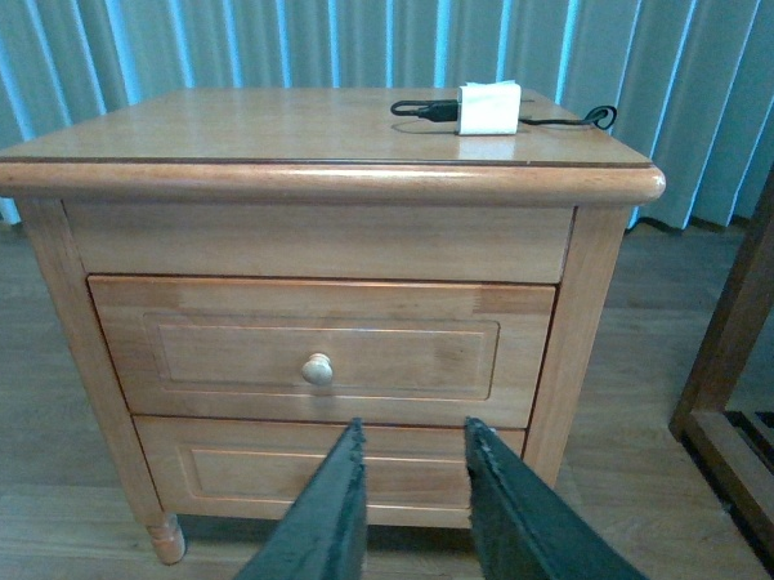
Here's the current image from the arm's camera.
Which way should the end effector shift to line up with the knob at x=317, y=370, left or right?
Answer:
I'd say left.
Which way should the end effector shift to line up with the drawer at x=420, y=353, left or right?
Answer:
I'd say right.
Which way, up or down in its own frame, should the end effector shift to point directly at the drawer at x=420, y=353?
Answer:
Shift down.
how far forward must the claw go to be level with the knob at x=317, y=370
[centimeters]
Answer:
Estimated 26.2 cm.
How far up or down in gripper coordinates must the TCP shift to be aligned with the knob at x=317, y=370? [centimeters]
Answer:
You'd move 17.7 cm down.
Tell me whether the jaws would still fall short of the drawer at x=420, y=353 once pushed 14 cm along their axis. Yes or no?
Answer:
Yes.
